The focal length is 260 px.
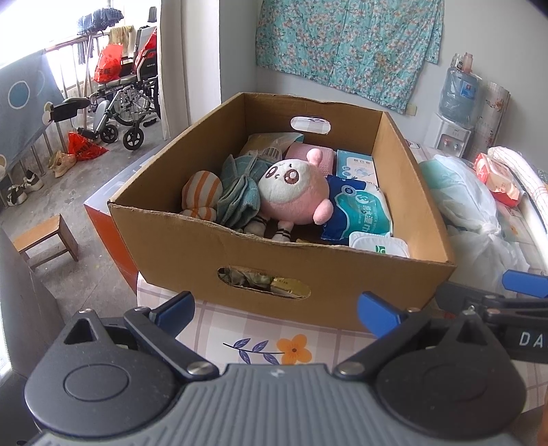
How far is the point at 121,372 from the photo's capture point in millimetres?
52

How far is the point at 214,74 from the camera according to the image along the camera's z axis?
1.540 metres

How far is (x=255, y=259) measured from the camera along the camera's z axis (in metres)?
0.189

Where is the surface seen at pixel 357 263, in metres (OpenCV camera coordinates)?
(0.054, 0.019, 0.169)

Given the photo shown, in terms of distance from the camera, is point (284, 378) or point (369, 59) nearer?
point (284, 378)

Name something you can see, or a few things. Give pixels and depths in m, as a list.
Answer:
- pink plush doll (291,196): 0.310 m
- floral worktop (271,343): 0.240 m
- cardboard box (343,274): 0.180 m

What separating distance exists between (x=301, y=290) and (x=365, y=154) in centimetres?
38.1

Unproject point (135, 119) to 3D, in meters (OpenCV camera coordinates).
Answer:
(-1.214, -0.991, 1.797)

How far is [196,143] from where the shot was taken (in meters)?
0.316

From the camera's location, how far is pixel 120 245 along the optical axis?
503 millimetres

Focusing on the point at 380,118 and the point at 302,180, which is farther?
the point at 380,118

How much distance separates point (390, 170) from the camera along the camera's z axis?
0.343 metres

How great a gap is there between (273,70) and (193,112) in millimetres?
760

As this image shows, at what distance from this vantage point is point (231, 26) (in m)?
1.348

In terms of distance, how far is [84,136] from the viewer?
154.7 cm

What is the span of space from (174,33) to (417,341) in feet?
6.440

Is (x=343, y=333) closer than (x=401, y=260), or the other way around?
(x=401, y=260)

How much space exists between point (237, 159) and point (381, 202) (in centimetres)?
21.9
